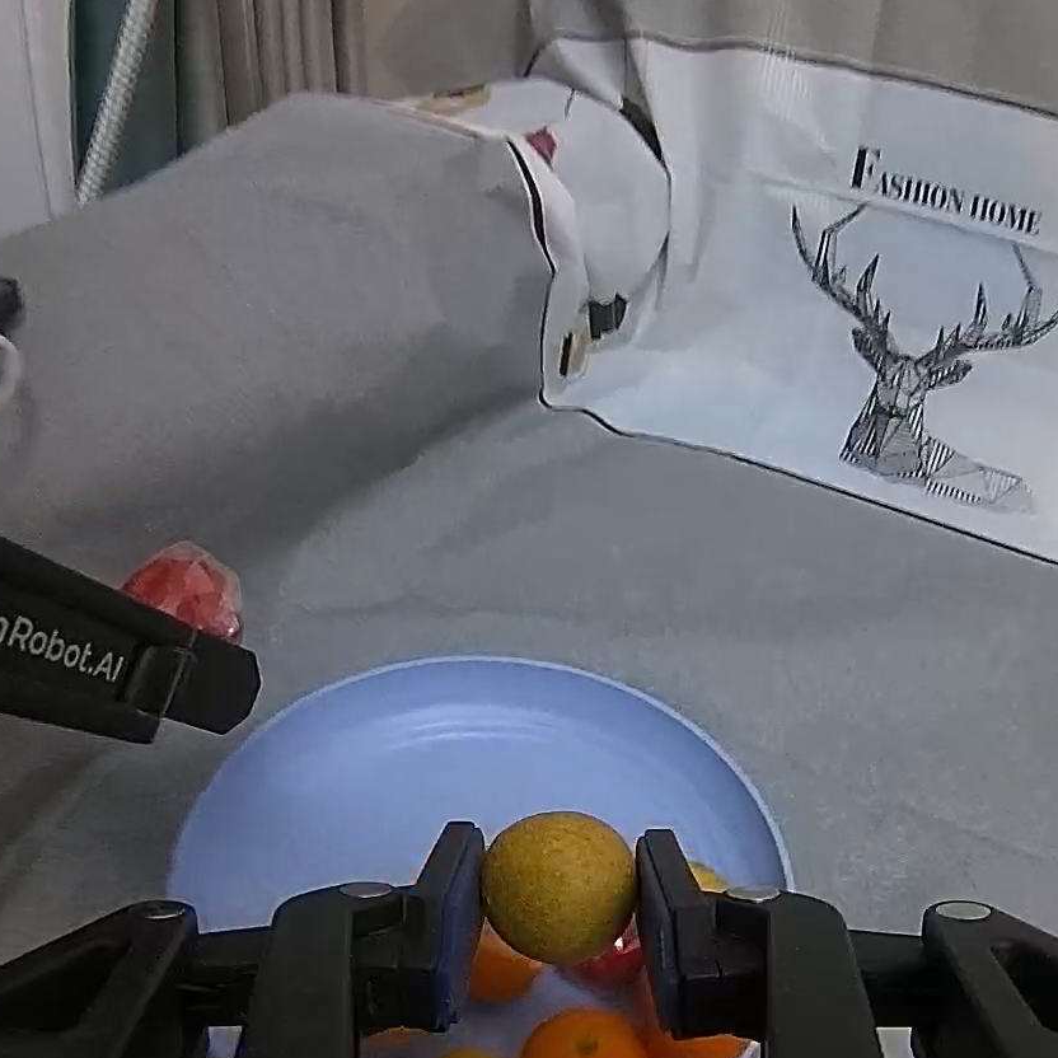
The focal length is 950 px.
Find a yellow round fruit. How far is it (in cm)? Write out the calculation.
Position in the image: (561, 874)
Edge pixels: (558, 811), (558, 964)
Size in the image = 964 - 811 = 153 px
True size ≈ 2.1 cm
Distance = focal length × true size / size in the image = 950 × 2.1 / 153 = 13.0 cm
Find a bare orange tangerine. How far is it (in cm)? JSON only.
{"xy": [583, 1057], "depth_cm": 23.7}
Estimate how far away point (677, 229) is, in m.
0.597
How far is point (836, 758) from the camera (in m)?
0.368
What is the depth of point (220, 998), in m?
0.086
